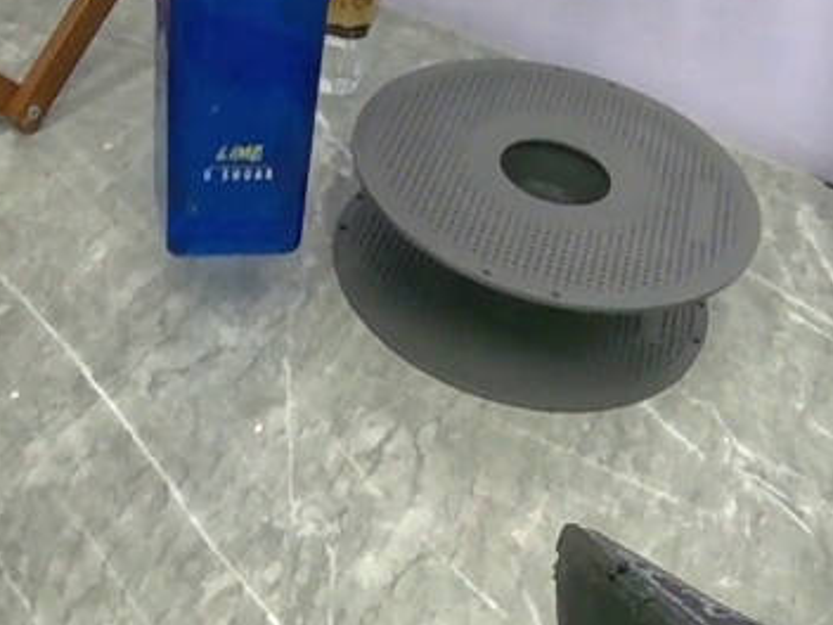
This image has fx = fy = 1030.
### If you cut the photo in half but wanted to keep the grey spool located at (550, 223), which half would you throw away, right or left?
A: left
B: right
A: left

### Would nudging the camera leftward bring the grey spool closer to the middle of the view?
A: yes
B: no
B: no

